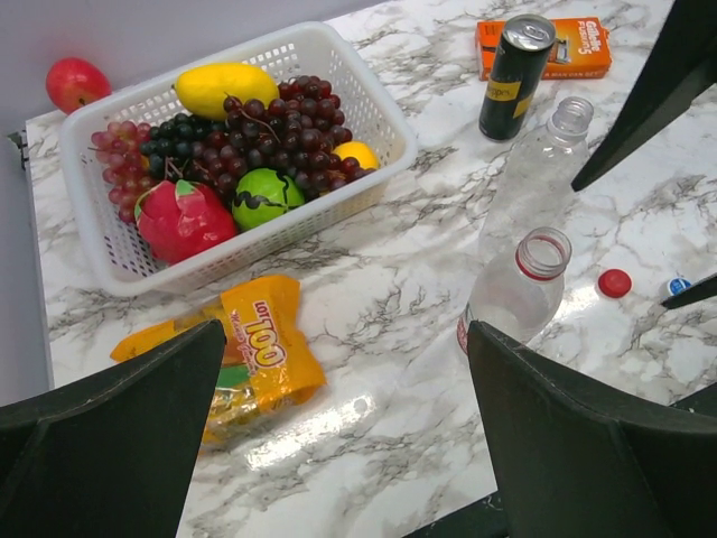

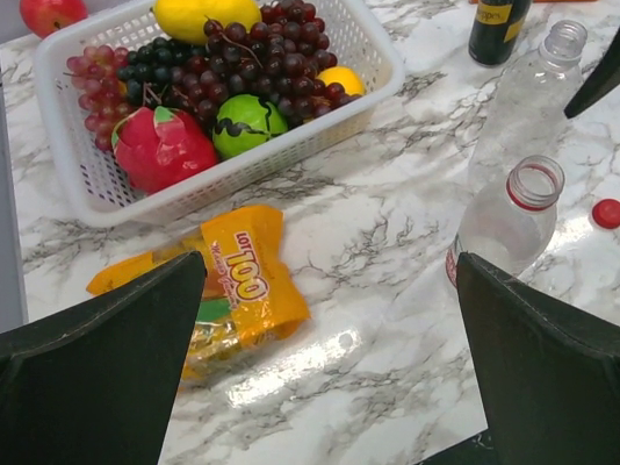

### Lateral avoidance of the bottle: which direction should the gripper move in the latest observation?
left

